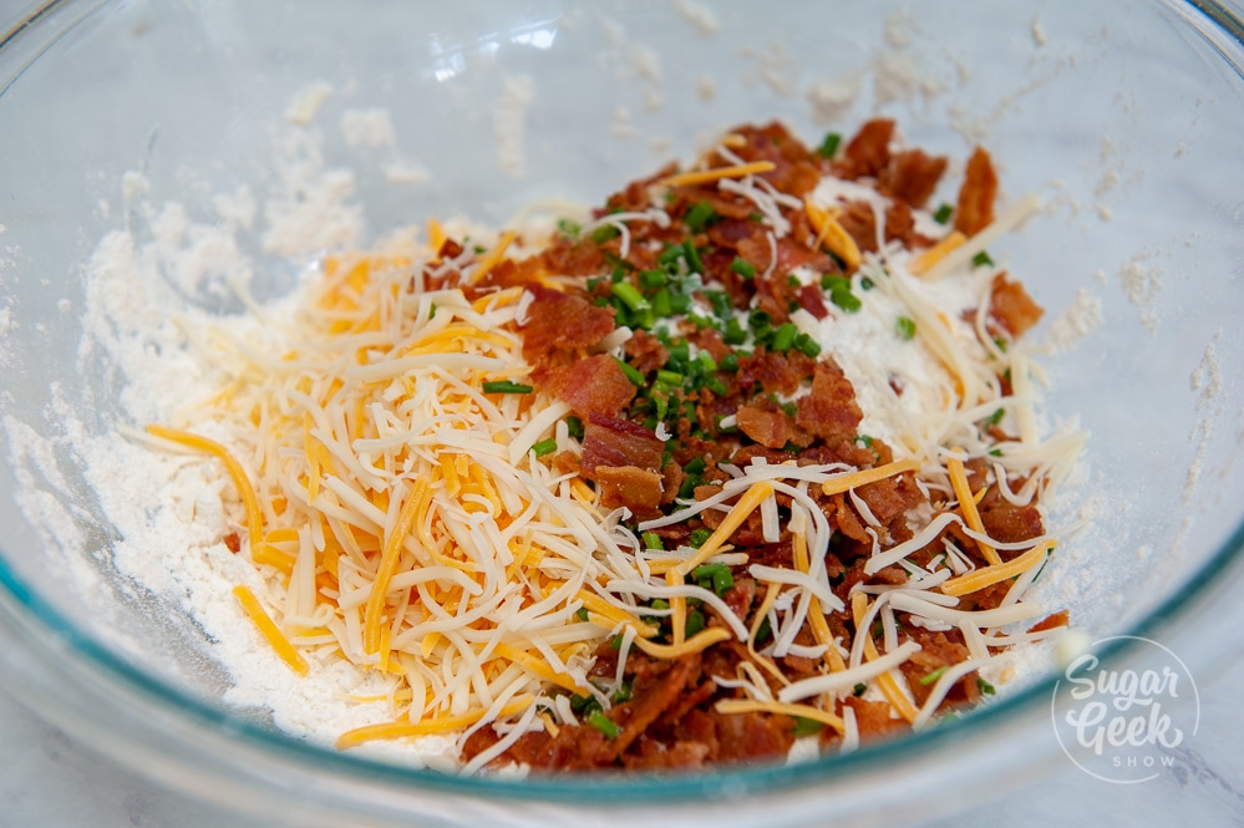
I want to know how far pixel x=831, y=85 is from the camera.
304mm.
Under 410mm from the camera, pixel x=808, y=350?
yes
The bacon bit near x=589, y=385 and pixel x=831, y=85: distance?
Best guess: 129mm.
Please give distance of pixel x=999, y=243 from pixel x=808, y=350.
roughly 75mm
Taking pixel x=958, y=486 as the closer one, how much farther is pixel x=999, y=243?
Pixel x=999, y=243 sits 57mm further back.
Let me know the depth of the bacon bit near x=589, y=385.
Approximately 223mm.
